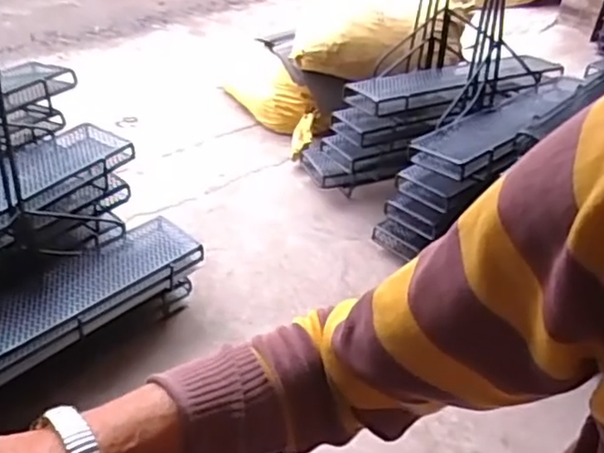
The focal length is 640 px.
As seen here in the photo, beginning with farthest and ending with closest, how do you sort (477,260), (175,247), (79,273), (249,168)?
1. (249,168)
2. (175,247)
3. (79,273)
4. (477,260)

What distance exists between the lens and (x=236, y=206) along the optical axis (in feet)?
5.62

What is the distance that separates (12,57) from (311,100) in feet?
4.09

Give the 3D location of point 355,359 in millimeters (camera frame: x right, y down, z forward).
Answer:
(30, 75, 364)

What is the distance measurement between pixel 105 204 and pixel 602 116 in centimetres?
124.9

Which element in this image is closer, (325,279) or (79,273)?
(79,273)

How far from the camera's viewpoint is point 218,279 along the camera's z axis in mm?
1503

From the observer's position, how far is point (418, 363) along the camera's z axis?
0.34m

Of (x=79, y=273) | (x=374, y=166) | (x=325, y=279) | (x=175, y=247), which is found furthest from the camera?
(x=374, y=166)

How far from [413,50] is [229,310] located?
0.85 m

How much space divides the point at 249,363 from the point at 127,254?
103.5 centimetres

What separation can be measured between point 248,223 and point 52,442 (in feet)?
4.45

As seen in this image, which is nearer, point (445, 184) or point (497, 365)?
point (497, 365)

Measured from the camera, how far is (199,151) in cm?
196.8

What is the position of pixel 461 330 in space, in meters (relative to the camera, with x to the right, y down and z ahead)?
(0.075, 0.049, 0.308)

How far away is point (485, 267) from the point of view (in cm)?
28.2

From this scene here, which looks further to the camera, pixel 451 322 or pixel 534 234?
pixel 451 322

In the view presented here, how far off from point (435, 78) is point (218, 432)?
1.55 meters

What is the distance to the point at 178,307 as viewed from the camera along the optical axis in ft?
4.61

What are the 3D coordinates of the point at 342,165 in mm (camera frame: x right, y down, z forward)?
(105, -160, 1700)

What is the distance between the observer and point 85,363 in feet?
4.24

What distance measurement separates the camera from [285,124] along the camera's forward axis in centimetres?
206.3

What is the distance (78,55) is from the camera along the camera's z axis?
8.571 ft
